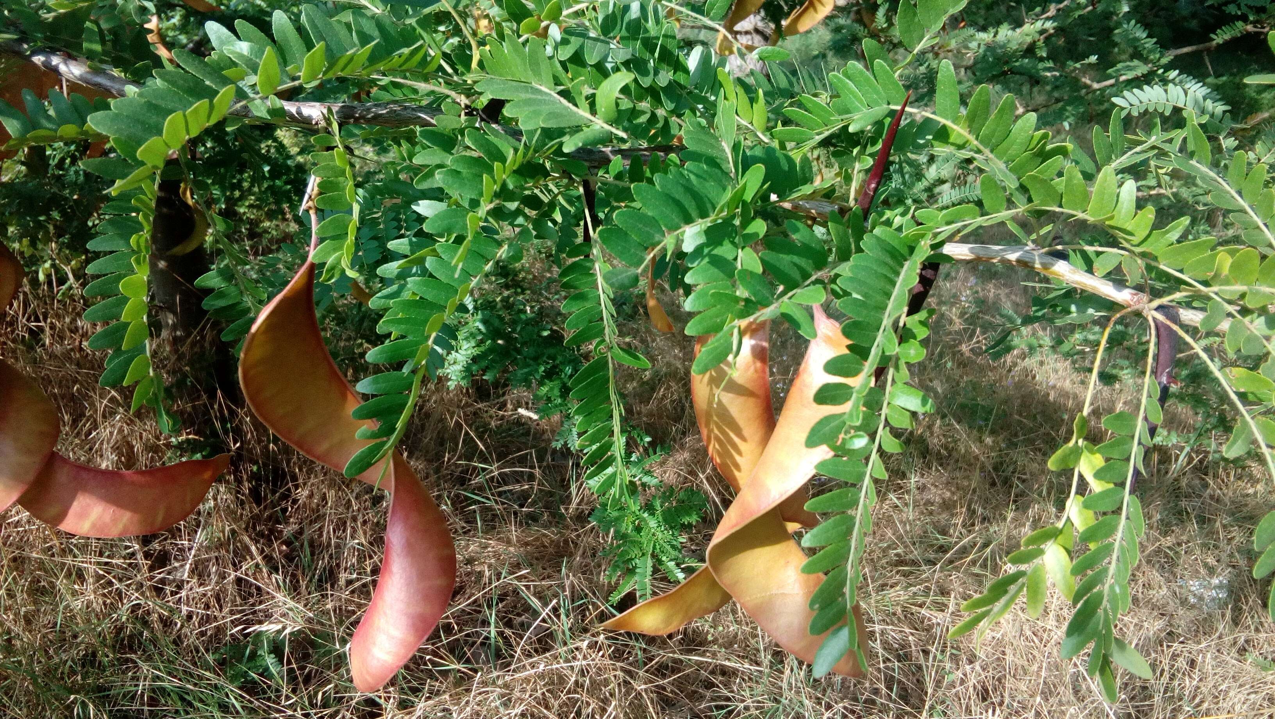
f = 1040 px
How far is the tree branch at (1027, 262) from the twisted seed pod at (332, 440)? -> roughly 31.8 cm
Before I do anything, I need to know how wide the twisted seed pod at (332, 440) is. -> Roughly 3.6 cm.
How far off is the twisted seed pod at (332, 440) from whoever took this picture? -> I'd estimate 48.3 cm.
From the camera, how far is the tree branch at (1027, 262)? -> That's 43.4 cm.
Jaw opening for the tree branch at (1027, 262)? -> The tree branch at (1027, 262): about 0.7 cm.
